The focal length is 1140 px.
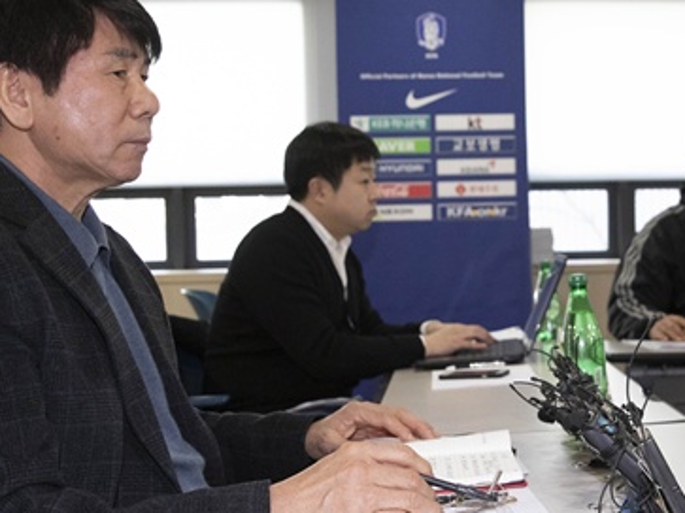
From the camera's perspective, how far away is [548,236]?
5.20 metres

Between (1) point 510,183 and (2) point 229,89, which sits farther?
(2) point 229,89

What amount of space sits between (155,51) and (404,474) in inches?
30.2

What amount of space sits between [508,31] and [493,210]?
94cm

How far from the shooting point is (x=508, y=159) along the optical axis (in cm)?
600

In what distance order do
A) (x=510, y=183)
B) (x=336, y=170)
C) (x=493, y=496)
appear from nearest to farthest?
(x=493, y=496) < (x=336, y=170) < (x=510, y=183)

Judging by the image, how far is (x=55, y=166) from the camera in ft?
5.17

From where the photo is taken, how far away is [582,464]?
1.74 m

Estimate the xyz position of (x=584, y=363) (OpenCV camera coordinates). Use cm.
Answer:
(49, 22, 228)

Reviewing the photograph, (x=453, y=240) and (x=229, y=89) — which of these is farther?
(x=229, y=89)

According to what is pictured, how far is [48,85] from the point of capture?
5.05 ft

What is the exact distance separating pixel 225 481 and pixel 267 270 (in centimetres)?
151

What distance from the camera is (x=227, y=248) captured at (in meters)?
7.62

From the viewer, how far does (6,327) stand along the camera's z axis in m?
1.31

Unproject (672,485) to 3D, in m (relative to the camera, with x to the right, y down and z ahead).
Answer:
(0.38, 0.26, 1.28)

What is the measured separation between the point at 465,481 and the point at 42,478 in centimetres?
60

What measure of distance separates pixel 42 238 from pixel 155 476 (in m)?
0.34

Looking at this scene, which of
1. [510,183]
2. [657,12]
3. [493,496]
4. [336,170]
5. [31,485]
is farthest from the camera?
[657,12]

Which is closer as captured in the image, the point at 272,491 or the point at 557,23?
the point at 272,491

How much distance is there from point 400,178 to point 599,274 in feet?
5.96

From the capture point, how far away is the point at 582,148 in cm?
736

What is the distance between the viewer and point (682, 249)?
4258 mm

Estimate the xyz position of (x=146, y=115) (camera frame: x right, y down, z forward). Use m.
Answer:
(-0.28, -0.20, 1.64)
